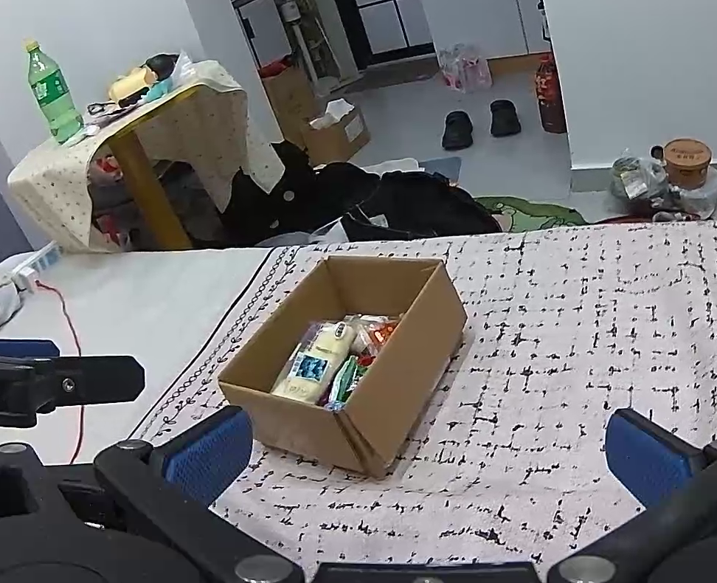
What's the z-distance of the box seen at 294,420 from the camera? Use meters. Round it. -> 0.46 meters
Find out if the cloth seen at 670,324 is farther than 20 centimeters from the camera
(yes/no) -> yes
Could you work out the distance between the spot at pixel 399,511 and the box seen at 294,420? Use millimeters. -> 120 millimeters
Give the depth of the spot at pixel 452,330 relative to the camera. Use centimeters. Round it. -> 54 centimeters
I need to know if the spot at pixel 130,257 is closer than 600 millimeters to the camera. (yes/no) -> no
